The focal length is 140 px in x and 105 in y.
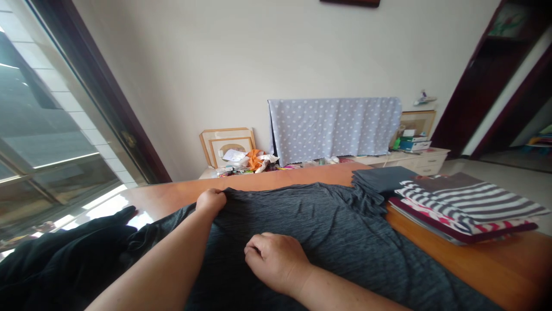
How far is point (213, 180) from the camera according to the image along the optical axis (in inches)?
25.07

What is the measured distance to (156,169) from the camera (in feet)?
3.745

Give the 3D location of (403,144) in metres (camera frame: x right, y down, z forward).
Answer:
(1.639, -0.263, 1.786)

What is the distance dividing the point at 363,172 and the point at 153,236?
26.68 inches

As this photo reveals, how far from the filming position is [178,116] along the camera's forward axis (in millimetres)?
1190

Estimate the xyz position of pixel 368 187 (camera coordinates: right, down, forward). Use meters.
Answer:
(0.311, 0.128, 0.468)

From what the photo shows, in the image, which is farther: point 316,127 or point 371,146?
point 371,146

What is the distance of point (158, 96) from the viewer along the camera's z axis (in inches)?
43.00

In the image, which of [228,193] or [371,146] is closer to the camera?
[228,193]

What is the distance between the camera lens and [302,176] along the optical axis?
25.69 inches

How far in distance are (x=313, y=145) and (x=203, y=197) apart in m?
1.136

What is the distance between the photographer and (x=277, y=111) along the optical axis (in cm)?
106.2

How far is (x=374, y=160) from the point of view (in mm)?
1436

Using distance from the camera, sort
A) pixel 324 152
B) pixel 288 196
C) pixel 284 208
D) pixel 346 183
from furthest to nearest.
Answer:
pixel 324 152, pixel 346 183, pixel 288 196, pixel 284 208

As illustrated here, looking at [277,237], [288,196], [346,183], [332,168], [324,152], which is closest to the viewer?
[277,237]

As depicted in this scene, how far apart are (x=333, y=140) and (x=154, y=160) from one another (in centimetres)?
159.8

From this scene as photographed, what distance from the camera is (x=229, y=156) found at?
133.4cm

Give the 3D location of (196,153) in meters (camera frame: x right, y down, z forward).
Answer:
(-0.796, -0.079, 1.357)

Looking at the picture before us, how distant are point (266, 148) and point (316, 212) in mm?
1047

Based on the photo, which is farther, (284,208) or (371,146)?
(371,146)

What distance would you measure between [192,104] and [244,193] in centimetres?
121.8

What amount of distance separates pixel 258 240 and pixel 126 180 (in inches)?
60.31

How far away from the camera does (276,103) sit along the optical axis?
3.404ft
